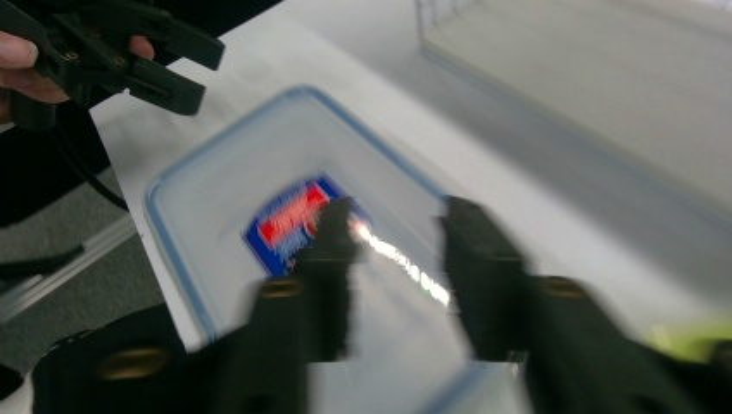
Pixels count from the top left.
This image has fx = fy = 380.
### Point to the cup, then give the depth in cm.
No cup in this image.

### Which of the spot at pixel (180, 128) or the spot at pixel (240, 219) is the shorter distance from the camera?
The spot at pixel (240, 219).

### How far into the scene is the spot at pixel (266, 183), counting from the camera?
About 19.6 centimetres.

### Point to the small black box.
Not in this picture.

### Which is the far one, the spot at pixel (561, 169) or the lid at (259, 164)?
The spot at pixel (561, 169).

